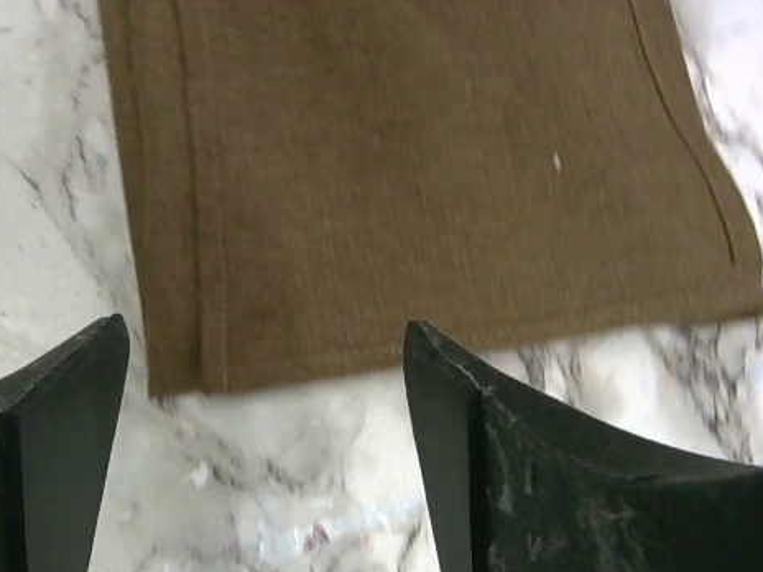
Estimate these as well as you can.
[request] Is the gripper going to be short of the brown napkin at (403, 101) even after moving 20 centimeters in the direction it points? True or false?
[reply] False.
[request] how far is the brown napkin at (403, 101) off the gripper centerline, left or right, in centimetres?
[reply] About 5.1 centimeters right.
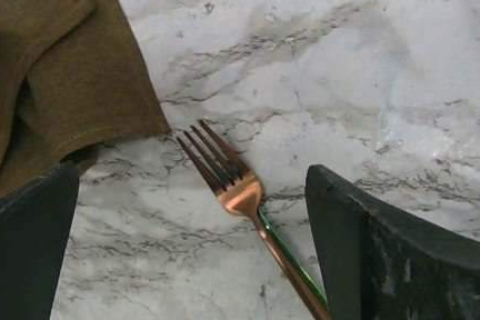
[request] Is the gripper going to be short of the copper fork at (230, 179) even after moving 3.3 centimeters in the direction it points? True or false?
[reply] True.
[request] how far is the brown napkin at (30, 73) off the gripper centerline, left or right, in centimetres?
[reply] About 10.5 centimeters left.
